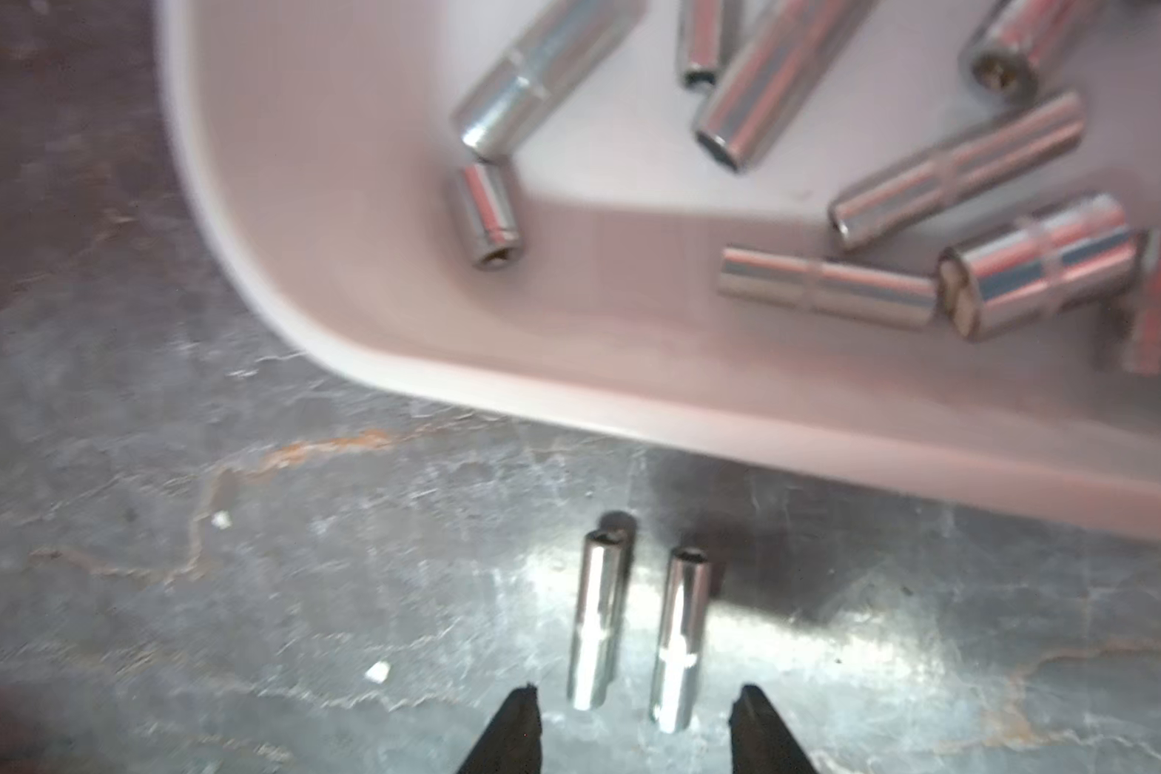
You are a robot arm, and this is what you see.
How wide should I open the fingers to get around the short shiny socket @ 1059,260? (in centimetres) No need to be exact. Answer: 2 cm.
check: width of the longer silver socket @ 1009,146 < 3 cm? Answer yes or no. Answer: Yes.
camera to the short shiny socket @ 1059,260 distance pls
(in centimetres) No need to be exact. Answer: 10 cm.
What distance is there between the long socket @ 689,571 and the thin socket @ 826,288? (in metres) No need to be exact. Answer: 0.07 m.
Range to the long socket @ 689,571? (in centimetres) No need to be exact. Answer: 13 cm.
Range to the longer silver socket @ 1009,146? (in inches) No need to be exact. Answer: 4 in.
